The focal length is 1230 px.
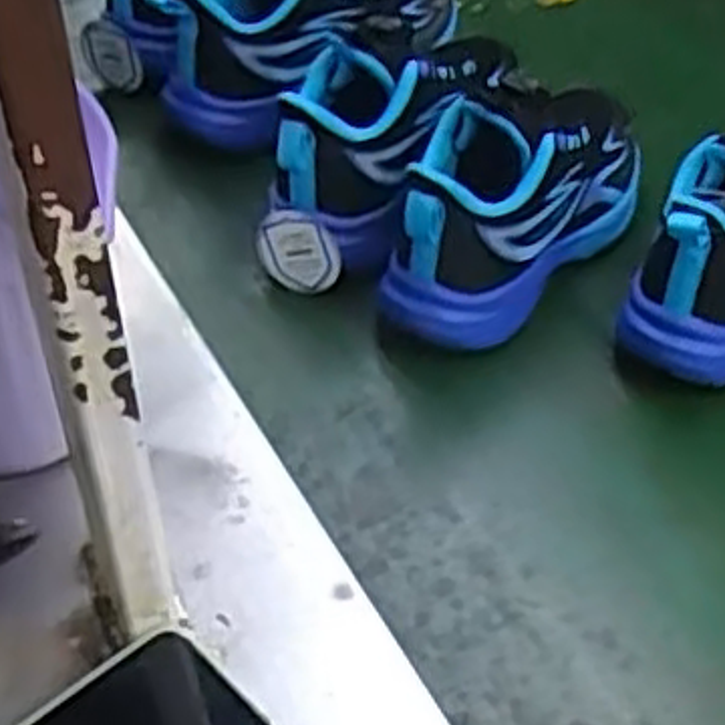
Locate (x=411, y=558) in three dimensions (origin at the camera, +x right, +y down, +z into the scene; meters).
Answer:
(0.023, 0.090, 0.565)

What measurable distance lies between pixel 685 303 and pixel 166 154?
0.367 m

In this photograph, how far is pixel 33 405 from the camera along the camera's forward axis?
0.536 metres

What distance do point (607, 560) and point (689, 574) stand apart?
0.126ft

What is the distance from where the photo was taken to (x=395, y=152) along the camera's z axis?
0.681m

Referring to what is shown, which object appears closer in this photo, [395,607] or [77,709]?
[77,709]

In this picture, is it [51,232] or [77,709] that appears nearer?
[51,232]

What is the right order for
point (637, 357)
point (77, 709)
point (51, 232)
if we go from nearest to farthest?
1. point (51, 232)
2. point (77, 709)
3. point (637, 357)

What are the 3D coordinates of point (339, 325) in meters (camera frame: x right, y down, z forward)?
(-0.012, -0.020, 0.689)

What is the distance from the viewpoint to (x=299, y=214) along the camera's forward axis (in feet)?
2.241

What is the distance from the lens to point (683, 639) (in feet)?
1.722

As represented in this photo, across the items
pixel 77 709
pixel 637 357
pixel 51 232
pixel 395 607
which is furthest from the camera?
pixel 637 357

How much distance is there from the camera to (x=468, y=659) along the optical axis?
52.5cm

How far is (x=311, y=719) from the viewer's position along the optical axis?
1.590ft

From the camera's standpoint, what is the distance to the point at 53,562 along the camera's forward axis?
0.541m

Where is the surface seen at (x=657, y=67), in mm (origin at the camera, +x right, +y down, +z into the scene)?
(223, -223, 914)

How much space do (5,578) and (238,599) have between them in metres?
0.098

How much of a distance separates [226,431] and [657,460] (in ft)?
0.698

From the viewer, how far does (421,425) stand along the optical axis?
617 millimetres

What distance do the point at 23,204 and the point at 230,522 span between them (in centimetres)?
24.1

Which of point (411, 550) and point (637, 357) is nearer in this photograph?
point (411, 550)

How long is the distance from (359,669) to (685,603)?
151mm

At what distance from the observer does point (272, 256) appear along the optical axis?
2.306 feet
